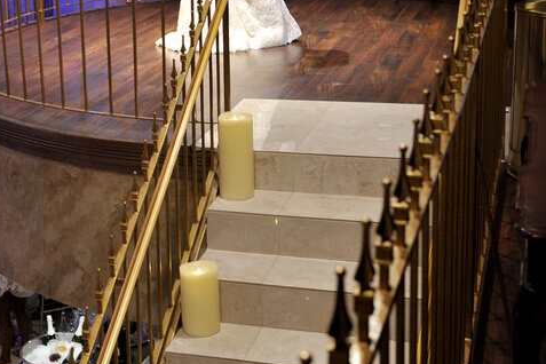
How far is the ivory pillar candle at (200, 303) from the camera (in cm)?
392.2
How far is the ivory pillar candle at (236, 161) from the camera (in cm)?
437.1
